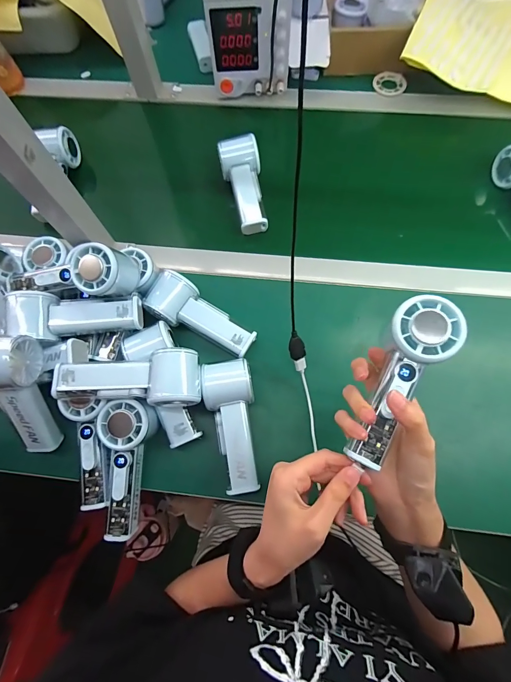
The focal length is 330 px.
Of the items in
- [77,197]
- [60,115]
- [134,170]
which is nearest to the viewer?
[77,197]

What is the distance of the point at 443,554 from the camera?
0.910 feet

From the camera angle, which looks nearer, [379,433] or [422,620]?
[379,433]

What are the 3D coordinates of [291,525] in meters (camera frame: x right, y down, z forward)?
(0.029, 0.146, 0.262)

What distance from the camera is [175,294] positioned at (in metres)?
0.425

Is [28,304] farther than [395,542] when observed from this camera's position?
Yes

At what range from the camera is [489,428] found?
0.415 meters

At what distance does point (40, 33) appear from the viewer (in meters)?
0.613

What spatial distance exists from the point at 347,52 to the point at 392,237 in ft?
1.365

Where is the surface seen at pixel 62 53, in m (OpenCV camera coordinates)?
(-0.384, -0.572, 0.657)

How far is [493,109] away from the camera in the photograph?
0.557m

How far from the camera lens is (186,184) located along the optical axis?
855 mm

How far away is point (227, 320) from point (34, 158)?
264 mm

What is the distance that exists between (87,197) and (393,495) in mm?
677

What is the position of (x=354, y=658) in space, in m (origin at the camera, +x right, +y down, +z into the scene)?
(0.078, 0.249, 0.259)

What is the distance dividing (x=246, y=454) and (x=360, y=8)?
0.757 meters

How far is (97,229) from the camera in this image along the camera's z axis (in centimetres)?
46.3

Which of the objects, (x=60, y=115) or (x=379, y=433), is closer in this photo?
(x=379, y=433)

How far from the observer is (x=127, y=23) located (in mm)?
506

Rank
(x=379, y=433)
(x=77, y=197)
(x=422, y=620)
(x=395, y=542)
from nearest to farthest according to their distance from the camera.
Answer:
(x=379, y=433), (x=395, y=542), (x=422, y=620), (x=77, y=197)

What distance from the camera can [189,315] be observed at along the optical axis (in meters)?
0.432

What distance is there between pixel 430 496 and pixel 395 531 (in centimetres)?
5.3

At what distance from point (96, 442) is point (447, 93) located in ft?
2.508
